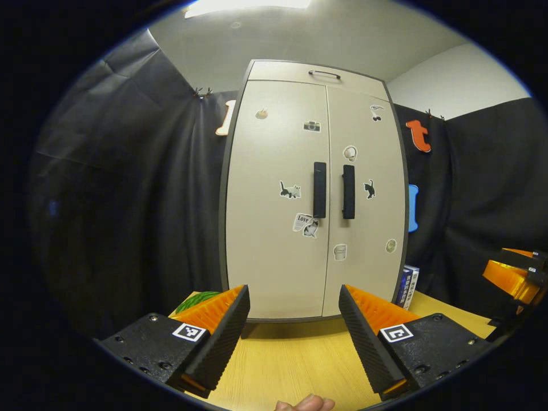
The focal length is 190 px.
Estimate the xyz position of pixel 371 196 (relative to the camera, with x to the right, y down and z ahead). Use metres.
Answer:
(0.249, -0.028, 0.421)

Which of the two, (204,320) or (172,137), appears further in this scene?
(172,137)

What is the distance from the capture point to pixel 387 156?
426 mm

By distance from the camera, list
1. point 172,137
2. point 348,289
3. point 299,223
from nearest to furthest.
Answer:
point 348,289 < point 299,223 < point 172,137

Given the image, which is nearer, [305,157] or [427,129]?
[305,157]

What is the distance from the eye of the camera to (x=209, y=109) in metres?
0.97

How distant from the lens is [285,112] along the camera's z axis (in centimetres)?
41.4

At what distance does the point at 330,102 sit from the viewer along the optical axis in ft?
1.41

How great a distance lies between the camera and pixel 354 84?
45.0cm

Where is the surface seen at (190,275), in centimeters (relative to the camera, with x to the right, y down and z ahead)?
(-46.9, 42.6, 85.6)

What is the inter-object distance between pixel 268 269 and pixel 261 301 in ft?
0.35

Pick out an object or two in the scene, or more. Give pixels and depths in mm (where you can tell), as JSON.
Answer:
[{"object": "wooden table", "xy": [296, 359]}, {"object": "beige shoe cabinet", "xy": [310, 194], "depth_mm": 407}]

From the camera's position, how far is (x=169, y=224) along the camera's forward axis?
0.78 m

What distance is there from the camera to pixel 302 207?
405 millimetres

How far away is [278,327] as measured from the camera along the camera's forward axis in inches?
18.89

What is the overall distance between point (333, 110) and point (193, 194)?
81.7 centimetres

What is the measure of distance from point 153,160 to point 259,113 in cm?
54.9

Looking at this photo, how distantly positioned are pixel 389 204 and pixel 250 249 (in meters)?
0.38
